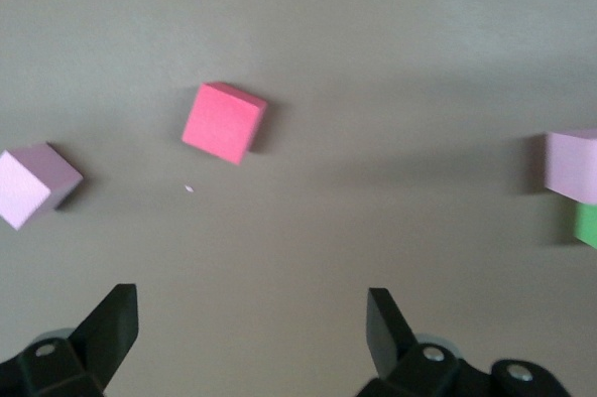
<question>Which side, right or left, should the arm veer to avoid clipping the purple-pink block @ (28,179)?</question>
<answer>right</answer>
<question>Sliding the purple-pink block @ (28,179) toward the pink cube @ (226,115)? Push it right or left, as the camera sees it?</question>
<answer>right</answer>
